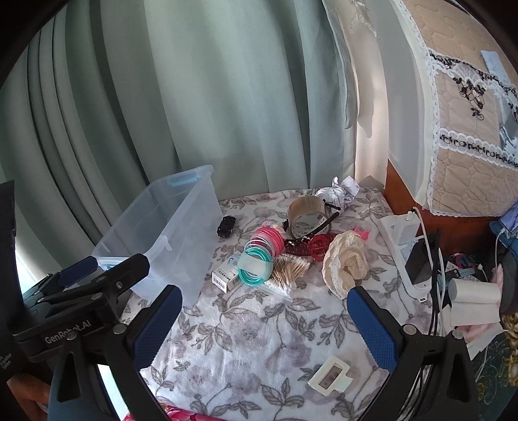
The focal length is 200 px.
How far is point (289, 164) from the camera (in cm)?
48.3
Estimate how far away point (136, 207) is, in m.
0.426
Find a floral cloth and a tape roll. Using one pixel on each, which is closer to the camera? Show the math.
Floral cloth: at (242, 354), depth: about 26.2 cm
Tape roll: at (306, 212), depth: about 35.8 cm
Comparison: 26.2 < 35.8
Closer: floral cloth
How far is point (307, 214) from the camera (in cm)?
36.2
